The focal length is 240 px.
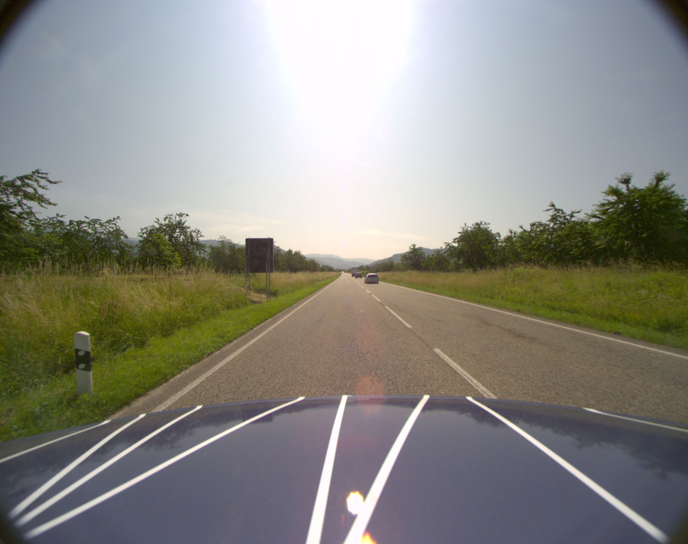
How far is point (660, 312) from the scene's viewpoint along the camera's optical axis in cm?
641

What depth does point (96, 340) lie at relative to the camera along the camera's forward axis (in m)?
4.88

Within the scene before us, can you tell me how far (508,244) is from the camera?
30792mm

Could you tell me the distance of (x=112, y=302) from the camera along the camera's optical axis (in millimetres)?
6435

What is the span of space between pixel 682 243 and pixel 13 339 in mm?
27599

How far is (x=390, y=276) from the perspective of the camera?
152ft

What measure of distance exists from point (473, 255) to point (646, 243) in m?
20.0

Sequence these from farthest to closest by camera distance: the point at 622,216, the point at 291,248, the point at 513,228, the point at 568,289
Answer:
the point at 291,248, the point at 513,228, the point at 622,216, the point at 568,289

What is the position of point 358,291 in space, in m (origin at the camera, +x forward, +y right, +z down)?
(20.65, 1.13, 1.42)

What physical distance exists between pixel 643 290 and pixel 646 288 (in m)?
0.12

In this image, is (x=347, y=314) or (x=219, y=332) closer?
(x=219, y=332)

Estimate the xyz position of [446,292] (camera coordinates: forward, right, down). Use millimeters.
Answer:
(16023, 6703, 1190)

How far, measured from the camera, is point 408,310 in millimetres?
10146

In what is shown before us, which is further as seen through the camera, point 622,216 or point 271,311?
point 622,216

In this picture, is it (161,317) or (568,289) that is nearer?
(161,317)

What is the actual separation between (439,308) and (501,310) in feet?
7.49

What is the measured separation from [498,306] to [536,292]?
6.33 feet

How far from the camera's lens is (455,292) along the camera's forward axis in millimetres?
17764

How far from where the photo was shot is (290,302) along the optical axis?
13.0 meters

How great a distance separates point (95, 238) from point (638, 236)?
46281 mm

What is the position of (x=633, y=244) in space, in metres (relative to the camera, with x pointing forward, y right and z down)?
(16.47, 19.66, -2.08)

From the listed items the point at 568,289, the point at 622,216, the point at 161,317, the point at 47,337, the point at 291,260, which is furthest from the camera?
the point at 291,260

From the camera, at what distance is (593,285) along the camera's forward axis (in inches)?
406
